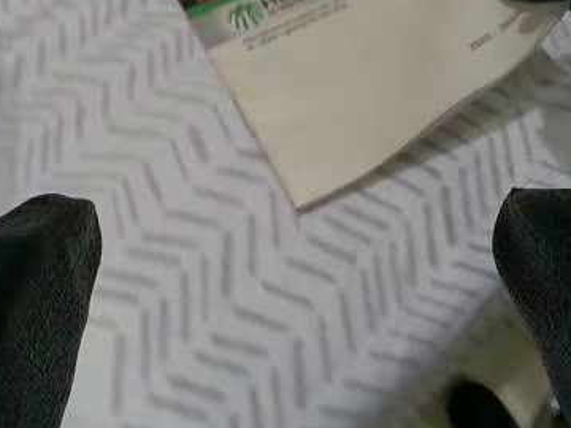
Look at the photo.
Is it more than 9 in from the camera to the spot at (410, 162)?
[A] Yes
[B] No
[A] Yes

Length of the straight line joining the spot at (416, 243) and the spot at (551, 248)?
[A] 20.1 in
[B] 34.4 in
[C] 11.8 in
[C] 11.8 in

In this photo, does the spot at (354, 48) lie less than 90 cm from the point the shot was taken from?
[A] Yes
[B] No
[A] Yes

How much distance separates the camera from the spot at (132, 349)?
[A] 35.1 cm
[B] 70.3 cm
[A] 35.1 cm

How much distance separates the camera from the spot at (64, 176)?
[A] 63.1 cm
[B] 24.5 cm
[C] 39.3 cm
[C] 39.3 cm

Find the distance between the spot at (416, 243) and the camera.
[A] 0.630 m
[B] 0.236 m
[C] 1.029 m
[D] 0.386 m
[D] 0.386 m

